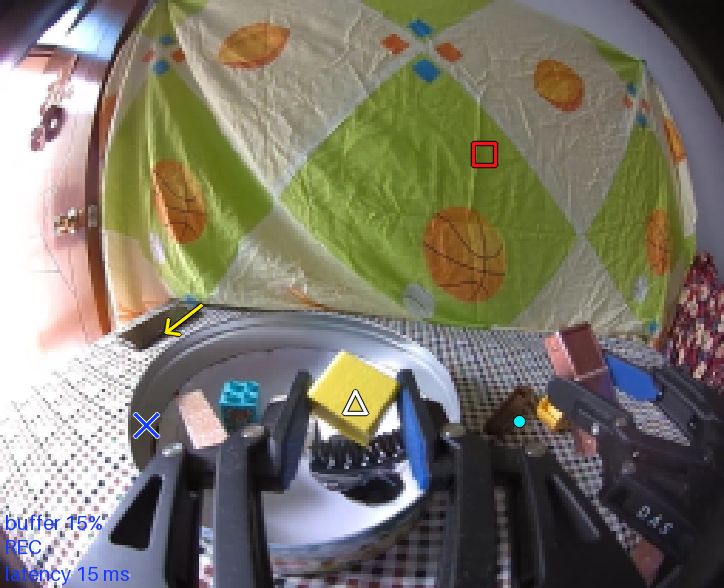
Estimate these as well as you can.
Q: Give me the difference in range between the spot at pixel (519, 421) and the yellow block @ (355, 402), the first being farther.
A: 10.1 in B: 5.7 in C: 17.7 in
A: B
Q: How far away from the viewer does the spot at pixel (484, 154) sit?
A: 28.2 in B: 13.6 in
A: B
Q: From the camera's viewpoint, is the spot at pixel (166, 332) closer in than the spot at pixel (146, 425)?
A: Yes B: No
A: B
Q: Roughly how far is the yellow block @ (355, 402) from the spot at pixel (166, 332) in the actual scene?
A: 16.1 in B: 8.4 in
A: A
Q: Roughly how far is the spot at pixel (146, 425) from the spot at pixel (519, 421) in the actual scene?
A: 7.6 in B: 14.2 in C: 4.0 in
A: B
